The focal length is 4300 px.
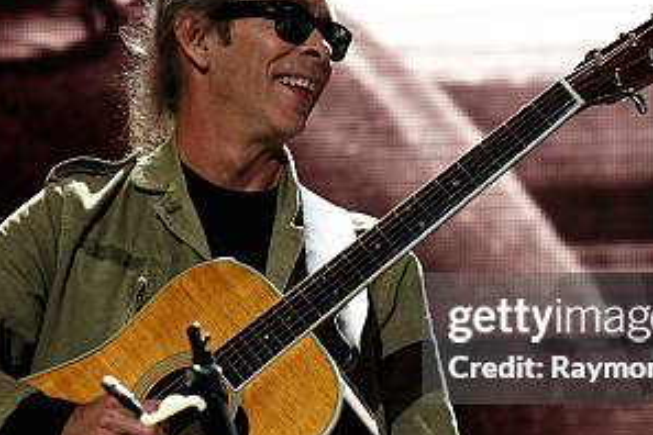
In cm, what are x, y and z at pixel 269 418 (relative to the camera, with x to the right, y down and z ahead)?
(-11, 37, 800)

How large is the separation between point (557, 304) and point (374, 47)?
775 mm

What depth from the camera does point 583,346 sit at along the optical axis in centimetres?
1011

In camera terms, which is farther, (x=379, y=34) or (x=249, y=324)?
(x=379, y=34)

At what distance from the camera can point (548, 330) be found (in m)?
10.1

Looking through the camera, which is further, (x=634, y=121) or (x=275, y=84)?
(x=634, y=121)

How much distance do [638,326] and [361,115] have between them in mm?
873

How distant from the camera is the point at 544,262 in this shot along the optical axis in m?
10.2

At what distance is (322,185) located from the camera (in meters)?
10.4

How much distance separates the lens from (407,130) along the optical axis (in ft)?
33.9

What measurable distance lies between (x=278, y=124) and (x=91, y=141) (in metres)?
2.15

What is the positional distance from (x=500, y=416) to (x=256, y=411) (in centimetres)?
227

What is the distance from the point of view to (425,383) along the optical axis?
842 cm

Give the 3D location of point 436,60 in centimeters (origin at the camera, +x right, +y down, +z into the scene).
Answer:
(26, -38, 1030)

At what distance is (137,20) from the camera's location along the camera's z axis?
10596mm

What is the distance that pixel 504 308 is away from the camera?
33.4ft

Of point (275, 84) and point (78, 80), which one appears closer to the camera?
point (275, 84)

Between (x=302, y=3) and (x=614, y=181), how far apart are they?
1.78 meters

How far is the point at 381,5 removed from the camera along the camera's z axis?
34.0 feet

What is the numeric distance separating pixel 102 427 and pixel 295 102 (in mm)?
1181

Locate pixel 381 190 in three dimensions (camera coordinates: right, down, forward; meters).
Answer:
(0.13, -0.07, 10.36)
